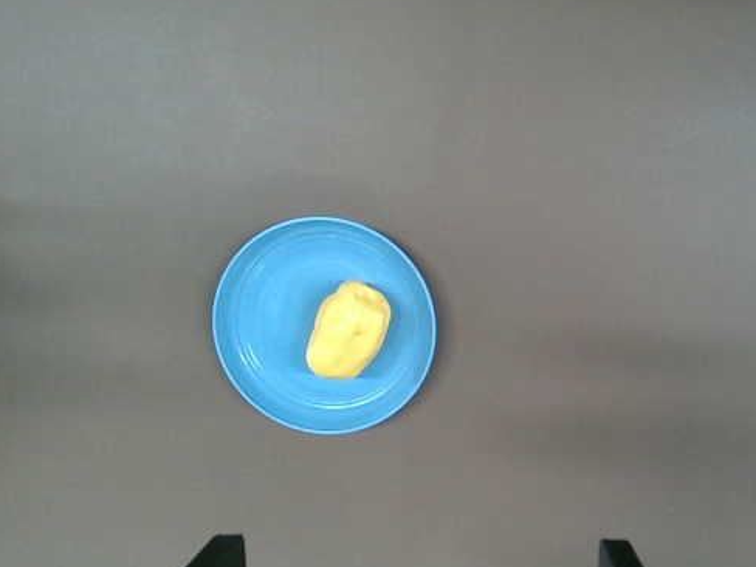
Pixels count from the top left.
Would a sticker reading 'bigger of the pair' be misplaced if it went on the blue plate at [274, 284] rather than the yellow potato? no
If you rescaled a life-size picture of the blue plate at [274, 284] to the real size of the yellow potato, would it get bigger? no
